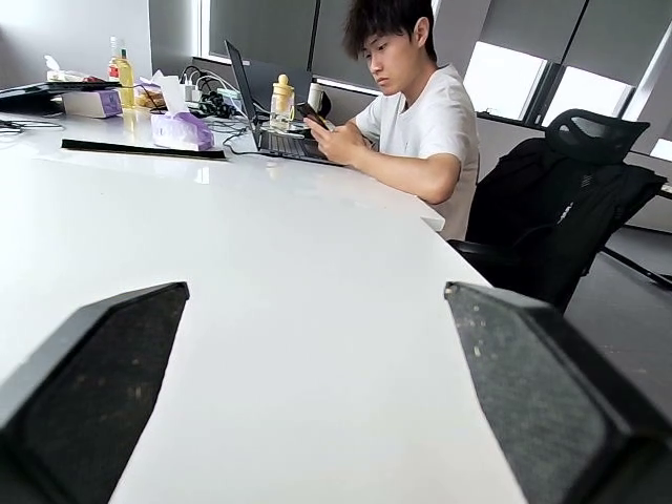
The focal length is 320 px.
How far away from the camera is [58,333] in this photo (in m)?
0.062

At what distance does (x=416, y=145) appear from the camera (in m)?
0.749

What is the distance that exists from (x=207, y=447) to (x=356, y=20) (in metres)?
0.912

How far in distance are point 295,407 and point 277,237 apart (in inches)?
8.36

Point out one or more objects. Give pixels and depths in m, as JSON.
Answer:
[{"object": "black office chair", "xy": [571, 206], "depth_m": 0.872}]

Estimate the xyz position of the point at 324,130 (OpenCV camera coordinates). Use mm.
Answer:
(-7, -330, 754)

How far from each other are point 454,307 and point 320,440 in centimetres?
11.3

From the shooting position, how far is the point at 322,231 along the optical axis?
391mm

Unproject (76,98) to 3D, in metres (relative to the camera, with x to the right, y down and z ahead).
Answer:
(-0.548, -0.375, 0.688)

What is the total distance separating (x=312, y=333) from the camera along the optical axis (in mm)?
235

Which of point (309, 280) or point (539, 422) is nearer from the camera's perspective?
point (539, 422)

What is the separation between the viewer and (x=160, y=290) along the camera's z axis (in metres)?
0.087

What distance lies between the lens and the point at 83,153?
1.559 feet

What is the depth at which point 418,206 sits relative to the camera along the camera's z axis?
590 mm

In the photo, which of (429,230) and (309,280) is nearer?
(309,280)

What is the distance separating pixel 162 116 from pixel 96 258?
450mm

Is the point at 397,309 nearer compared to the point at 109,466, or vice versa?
the point at 109,466

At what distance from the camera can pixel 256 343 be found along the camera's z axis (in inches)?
8.49
